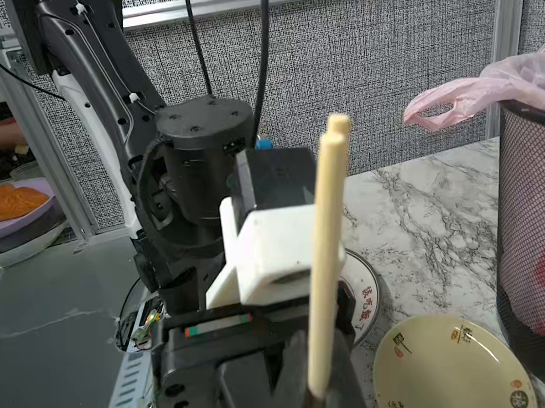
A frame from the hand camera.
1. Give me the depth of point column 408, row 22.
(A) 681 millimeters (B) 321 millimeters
A
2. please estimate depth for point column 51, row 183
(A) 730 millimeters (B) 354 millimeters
A
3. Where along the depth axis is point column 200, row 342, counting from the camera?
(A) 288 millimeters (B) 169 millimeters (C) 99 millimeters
B
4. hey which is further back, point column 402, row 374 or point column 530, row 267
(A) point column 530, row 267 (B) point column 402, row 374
B
